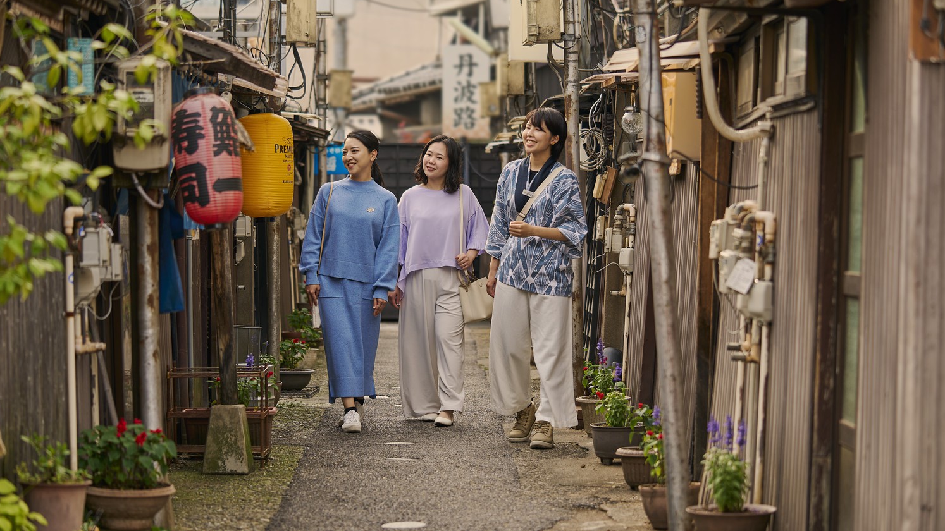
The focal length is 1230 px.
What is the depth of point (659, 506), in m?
7.180
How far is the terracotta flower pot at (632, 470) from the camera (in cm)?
835.2
